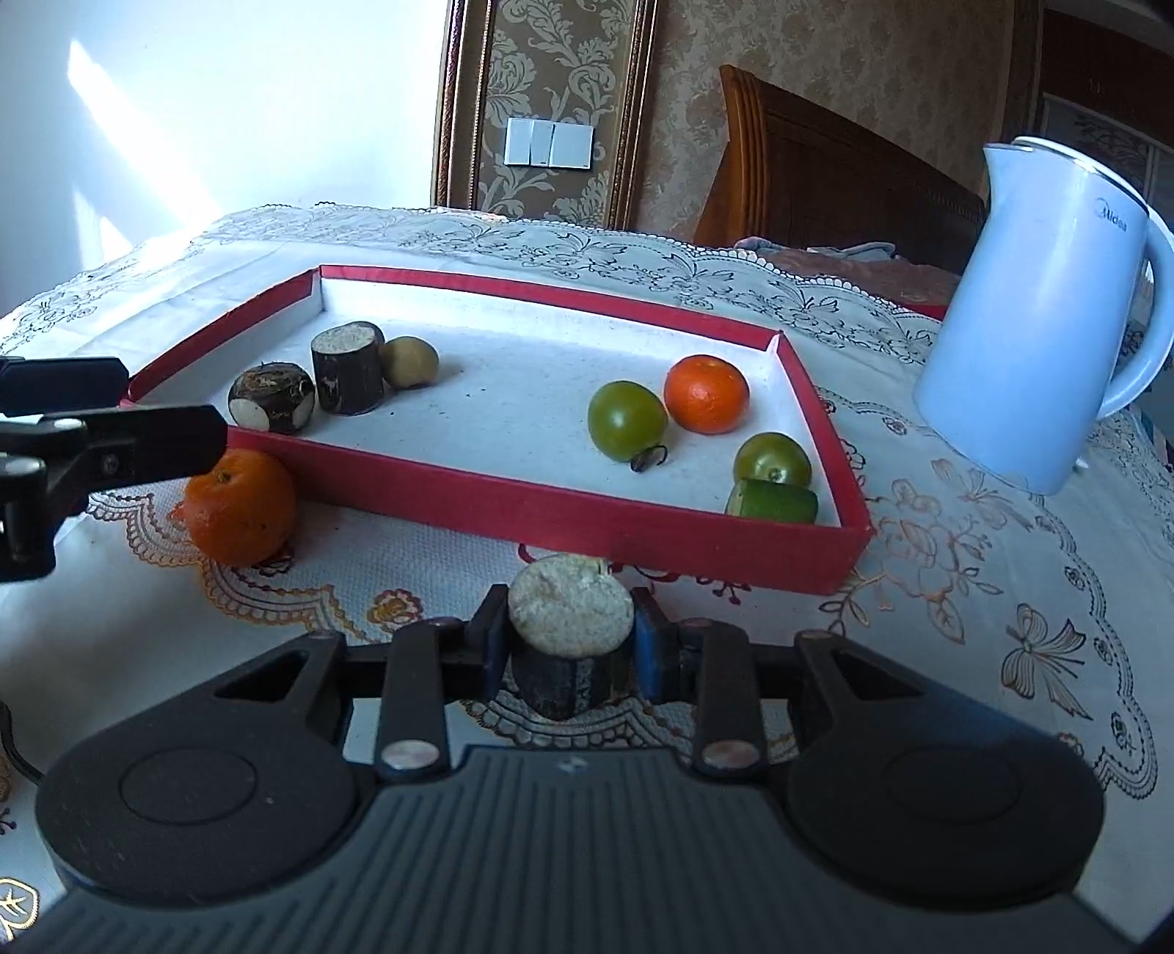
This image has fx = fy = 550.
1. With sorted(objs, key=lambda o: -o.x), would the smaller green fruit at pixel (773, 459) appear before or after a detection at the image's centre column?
before
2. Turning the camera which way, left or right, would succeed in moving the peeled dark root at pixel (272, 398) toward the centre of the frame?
left
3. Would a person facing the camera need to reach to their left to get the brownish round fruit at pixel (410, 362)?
no
